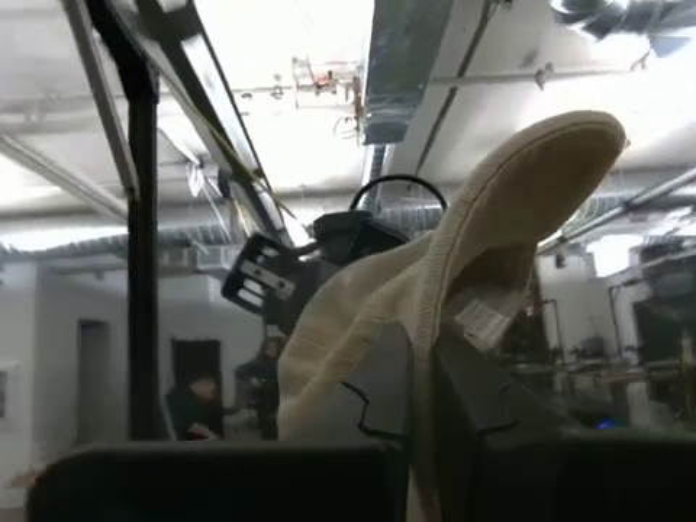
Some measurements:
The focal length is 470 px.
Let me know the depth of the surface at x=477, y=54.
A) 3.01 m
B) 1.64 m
A) 3.01 m

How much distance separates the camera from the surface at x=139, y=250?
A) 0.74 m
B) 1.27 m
A) 0.74 m

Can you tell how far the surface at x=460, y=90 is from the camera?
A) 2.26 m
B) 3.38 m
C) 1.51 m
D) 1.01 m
B) 3.38 m

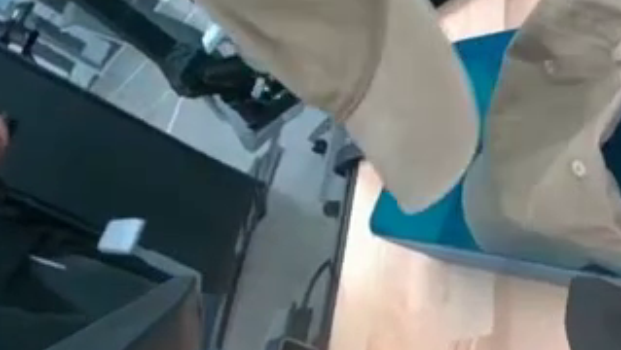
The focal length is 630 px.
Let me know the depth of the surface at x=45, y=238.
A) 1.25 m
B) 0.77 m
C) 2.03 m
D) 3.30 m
C) 2.03 m

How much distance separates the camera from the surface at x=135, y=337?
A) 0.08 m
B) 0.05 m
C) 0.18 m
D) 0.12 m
A) 0.08 m

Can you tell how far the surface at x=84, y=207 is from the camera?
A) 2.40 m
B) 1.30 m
A) 2.40 m

